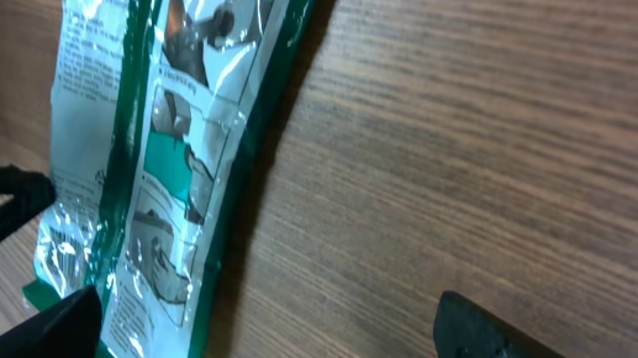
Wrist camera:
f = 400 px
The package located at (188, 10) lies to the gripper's left.
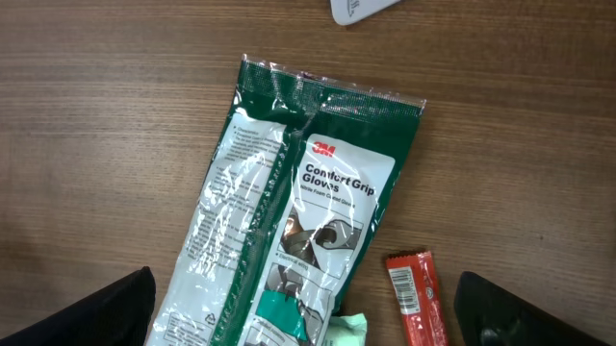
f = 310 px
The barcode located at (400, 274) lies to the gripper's right.
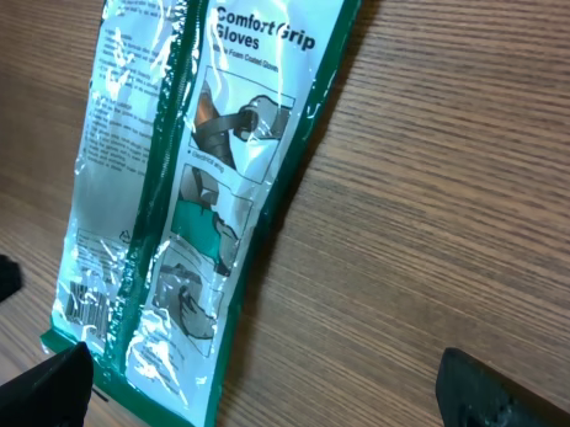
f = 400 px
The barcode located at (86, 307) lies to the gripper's left.
